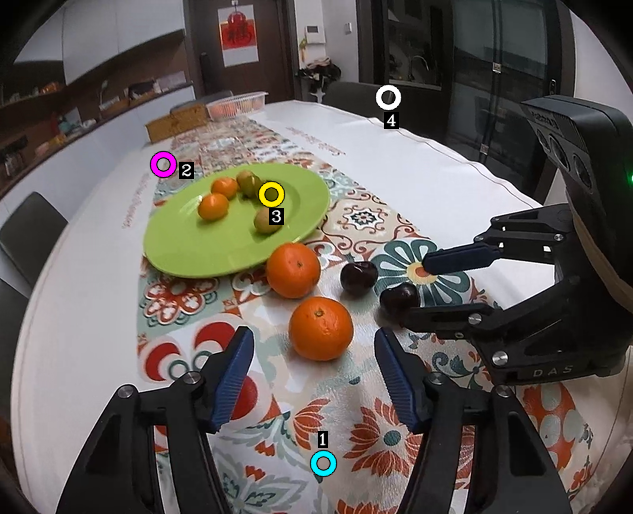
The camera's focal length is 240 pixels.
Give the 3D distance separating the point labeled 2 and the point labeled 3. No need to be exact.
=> Looks like 17 in.
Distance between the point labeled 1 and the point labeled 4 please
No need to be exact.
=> Roughly 30 in.
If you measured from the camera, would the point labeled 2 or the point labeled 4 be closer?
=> It's the point labeled 2.
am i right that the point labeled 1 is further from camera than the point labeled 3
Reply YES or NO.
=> NO
